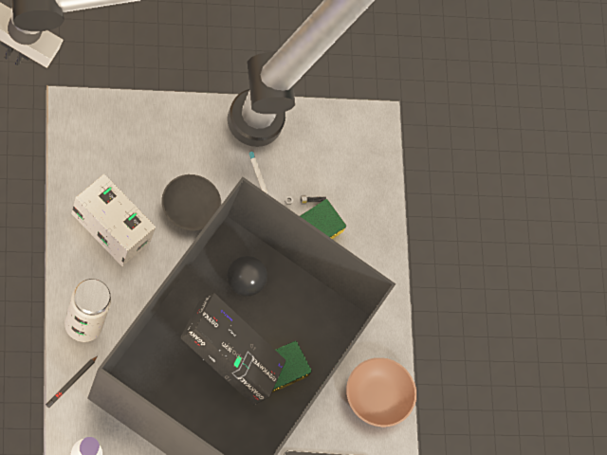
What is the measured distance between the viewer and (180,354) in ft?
11.257

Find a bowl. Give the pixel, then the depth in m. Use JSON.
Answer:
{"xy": [191, 201], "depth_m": 3.525}

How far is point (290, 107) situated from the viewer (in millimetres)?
3453

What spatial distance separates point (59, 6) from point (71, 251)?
54.8 centimetres

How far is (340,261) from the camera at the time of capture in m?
3.406

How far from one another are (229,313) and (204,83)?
1125 millimetres

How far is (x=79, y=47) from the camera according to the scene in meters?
4.359

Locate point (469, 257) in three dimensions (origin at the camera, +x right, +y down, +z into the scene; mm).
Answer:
(345, 62, 4364)

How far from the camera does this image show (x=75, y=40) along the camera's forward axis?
14.315ft

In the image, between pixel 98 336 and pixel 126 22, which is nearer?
pixel 98 336

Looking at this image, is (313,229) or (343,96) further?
(343,96)

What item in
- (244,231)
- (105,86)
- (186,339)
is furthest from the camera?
(105,86)

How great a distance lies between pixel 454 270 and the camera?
14.263ft

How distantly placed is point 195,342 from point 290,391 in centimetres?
22.0

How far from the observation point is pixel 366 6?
3.145 meters

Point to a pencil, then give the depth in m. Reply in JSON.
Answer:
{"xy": [71, 382], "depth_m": 3.375}

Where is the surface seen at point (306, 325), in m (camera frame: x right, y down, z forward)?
(0.005, 0.162, 3.489)

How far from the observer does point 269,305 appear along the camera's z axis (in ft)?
11.446

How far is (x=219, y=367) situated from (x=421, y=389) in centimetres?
99.4
